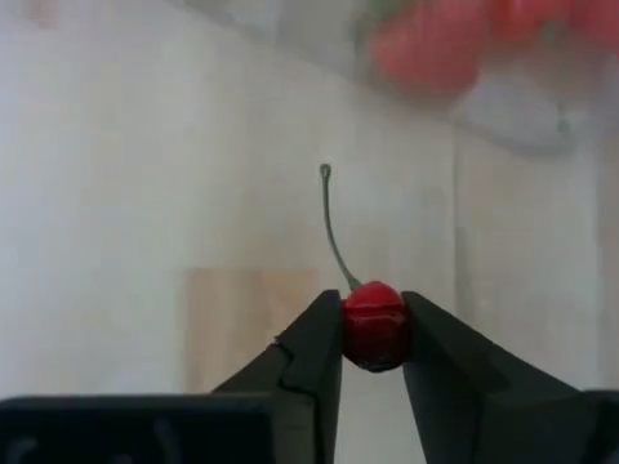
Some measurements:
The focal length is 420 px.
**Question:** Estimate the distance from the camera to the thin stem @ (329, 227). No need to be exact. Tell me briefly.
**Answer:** Roughly 13 centimeters.

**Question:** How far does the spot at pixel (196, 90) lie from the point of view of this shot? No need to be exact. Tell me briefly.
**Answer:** 14 centimeters or so.

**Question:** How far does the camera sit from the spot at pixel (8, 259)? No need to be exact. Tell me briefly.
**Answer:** Roughly 14 centimeters.

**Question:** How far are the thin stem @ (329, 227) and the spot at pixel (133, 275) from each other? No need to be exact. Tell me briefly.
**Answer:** Best guess: 6 centimeters.

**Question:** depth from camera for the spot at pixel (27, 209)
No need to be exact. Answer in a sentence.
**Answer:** I'd say 14 centimeters.

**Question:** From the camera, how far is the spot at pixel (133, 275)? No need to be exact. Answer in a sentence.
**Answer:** It's roughly 14 centimeters from the lens.

